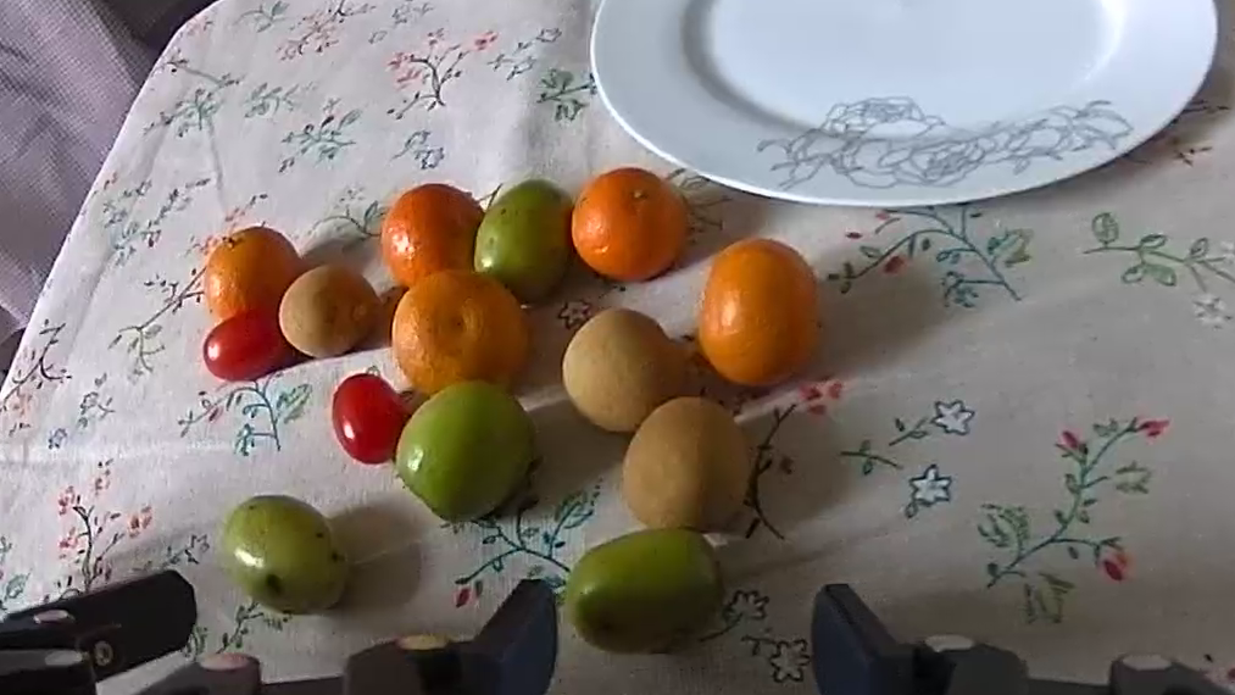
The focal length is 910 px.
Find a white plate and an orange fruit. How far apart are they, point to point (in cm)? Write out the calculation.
White plate: at (933, 23), depth: about 26.5 cm
Orange fruit: at (756, 310), depth: about 19.2 cm
Difference in the image plane: about 11.9 cm
Depth difference = 26.5 - 19.2 = 7.3 cm
Straight-line distance = sqrt(difference in the image plane^2 + depth difference^2) = sqrt(11.9^2 + 7.3^2) = 14.0 cm
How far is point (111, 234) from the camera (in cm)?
33.8
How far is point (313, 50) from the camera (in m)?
0.377
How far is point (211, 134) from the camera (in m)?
0.361
